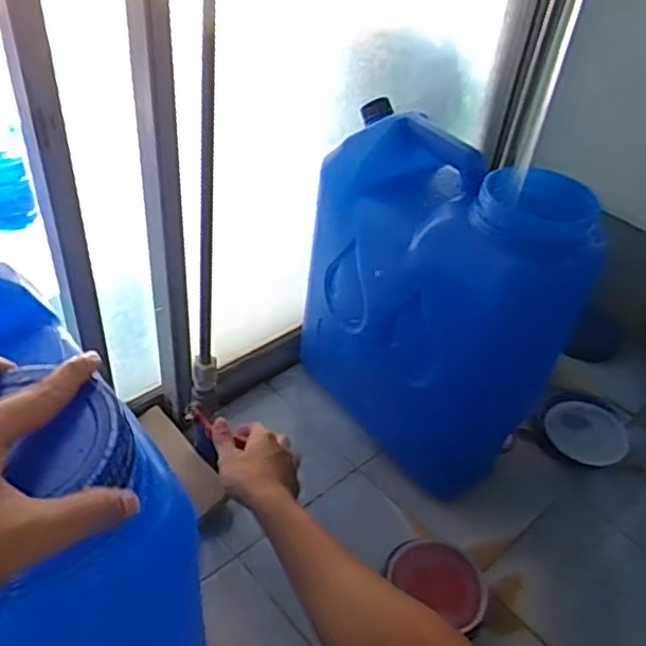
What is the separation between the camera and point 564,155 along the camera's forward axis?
1.352 m

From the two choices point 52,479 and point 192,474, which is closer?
point 52,479

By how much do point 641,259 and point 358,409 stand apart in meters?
0.709

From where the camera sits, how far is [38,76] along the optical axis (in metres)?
0.558

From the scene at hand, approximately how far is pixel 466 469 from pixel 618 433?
276mm

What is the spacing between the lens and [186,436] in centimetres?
86.9

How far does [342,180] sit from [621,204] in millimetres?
788

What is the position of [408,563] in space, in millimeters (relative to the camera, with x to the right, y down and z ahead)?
(97, 275, 747)

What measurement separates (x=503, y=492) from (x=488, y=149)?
622 millimetres

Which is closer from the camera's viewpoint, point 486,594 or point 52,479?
point 52,479

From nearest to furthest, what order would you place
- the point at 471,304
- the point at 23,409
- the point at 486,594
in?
the point at 23,409
the point at 471,304
the point at 486,594

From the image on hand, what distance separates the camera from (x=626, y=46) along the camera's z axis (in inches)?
43.78

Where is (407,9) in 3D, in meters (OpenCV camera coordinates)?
(0.145, -0.540, 1.125)

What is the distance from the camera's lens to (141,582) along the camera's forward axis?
388 mm

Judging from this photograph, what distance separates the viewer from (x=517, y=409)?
0.993 meters

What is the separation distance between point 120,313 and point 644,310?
1.086 meters

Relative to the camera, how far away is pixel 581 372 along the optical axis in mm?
1142

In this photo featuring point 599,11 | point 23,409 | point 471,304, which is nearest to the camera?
point 23,409

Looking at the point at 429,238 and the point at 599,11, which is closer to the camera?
the point at 429,238

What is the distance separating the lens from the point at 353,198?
2.513ft

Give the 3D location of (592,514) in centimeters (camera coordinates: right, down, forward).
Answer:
(38.9, 27.6, 94.4)

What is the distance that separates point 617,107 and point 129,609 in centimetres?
117.7

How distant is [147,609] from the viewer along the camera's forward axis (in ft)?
1.349
